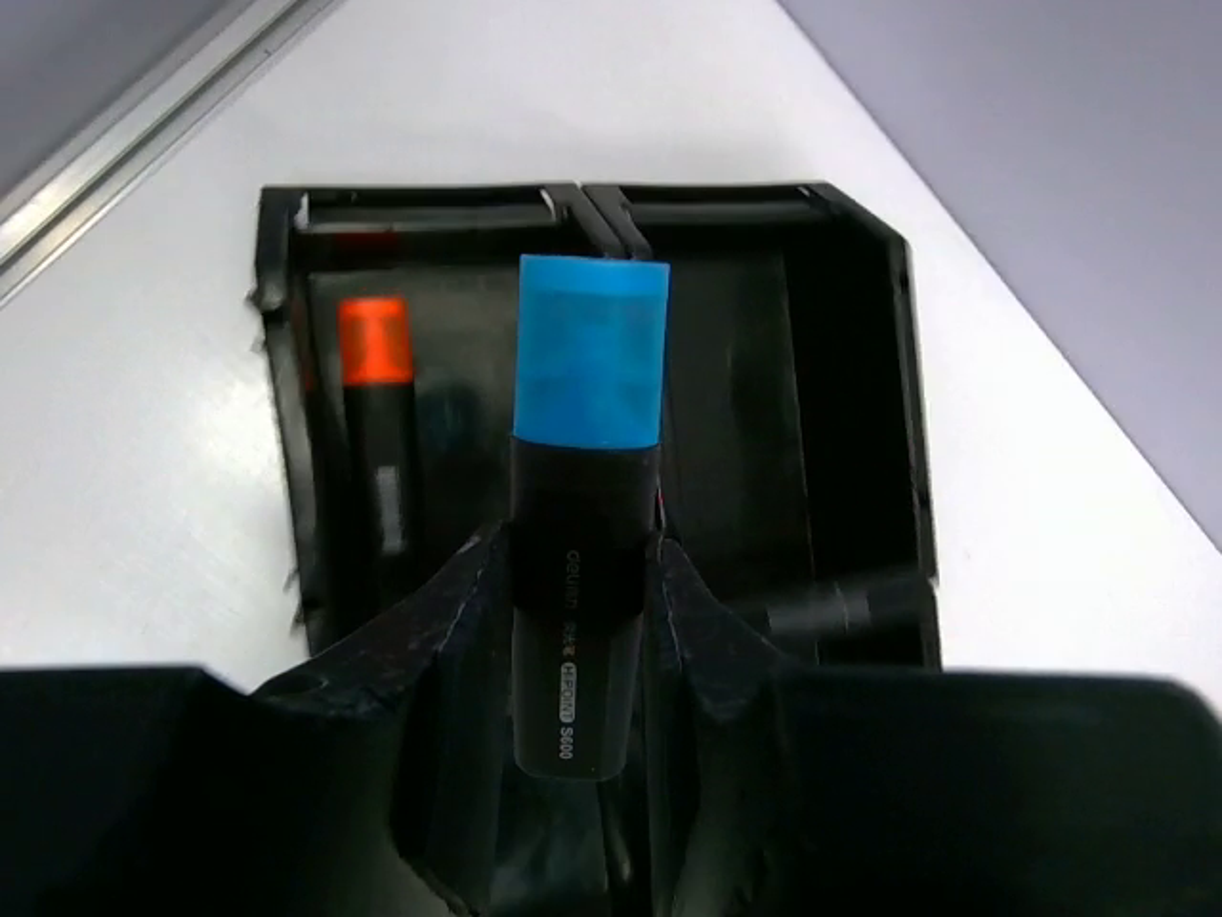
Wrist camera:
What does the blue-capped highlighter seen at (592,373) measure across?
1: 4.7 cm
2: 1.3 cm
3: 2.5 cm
3

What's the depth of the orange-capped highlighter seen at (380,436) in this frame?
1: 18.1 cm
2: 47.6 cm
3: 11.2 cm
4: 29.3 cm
4

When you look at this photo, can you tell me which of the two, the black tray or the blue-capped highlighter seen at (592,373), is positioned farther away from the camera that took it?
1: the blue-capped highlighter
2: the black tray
2

